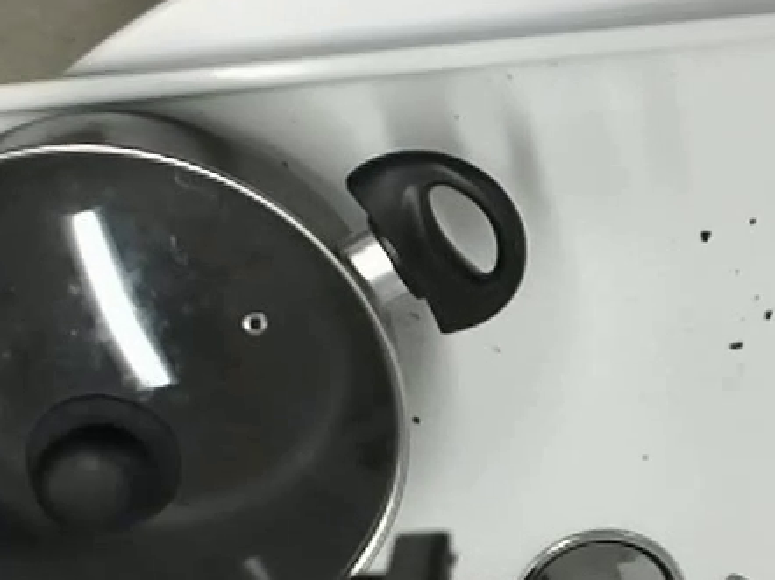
**So the gripper opens to 0.02 metres. Is the black knob narrow enough for it? True or false?**
False.

**Please say which way the pot @ (99, 403) must be moved horizontally for it to be centred in this photo.**
Right.

